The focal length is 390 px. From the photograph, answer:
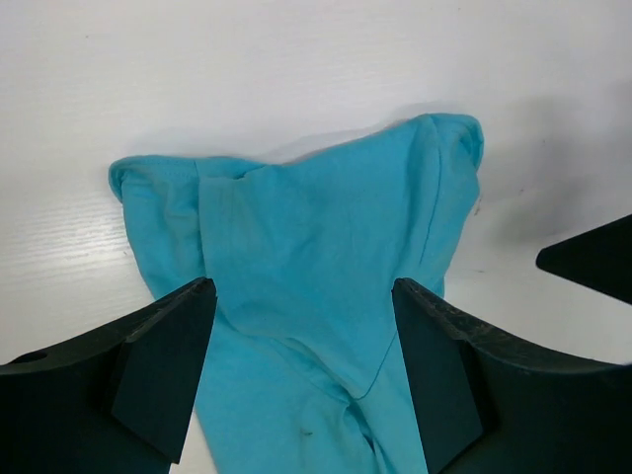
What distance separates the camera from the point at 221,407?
270 mm

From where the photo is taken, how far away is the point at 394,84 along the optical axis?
0.285 metres

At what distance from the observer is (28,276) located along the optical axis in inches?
9.42

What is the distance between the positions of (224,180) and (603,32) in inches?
13.51

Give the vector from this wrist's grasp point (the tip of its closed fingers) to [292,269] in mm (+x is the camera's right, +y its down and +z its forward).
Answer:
(-12, 2, 115)

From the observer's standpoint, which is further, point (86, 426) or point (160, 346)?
point (160, 346)

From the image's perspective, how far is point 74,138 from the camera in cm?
23.8

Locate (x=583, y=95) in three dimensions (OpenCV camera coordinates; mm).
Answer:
(227, -127, 328)

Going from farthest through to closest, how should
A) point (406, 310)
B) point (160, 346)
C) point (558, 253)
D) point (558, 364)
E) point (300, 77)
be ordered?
point (300, 77)
point (558, 253)
point (406, 310)
point (160, 346)
point (558, 364)

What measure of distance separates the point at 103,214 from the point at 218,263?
8.0 centimetres

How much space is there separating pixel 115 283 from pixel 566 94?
0.383 m

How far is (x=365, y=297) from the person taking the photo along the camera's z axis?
0.925 ft

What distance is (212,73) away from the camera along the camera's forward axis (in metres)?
0.254

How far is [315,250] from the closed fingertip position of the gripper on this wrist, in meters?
0.122

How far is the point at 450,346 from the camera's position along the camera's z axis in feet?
0.290

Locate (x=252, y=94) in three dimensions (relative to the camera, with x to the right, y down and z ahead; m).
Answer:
(-0.045, -0.101, 0.261)

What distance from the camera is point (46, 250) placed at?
0.240 meters

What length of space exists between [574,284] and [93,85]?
412 millimetres

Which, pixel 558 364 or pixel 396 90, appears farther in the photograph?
pixel 396 90

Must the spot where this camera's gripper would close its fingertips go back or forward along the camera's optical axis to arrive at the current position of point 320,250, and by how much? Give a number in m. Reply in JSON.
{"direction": "forward", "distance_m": 0.123}

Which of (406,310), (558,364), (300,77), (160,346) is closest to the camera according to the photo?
(558,364)

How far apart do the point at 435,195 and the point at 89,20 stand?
0.247 metres

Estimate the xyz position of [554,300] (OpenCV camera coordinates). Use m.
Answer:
(0.212, 0.052, 0.344)

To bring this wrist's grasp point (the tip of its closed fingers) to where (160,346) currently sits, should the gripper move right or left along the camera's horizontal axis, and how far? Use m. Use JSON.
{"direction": "left", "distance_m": 0.035}

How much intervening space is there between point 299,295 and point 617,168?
313mm

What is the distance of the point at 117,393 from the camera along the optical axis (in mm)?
79
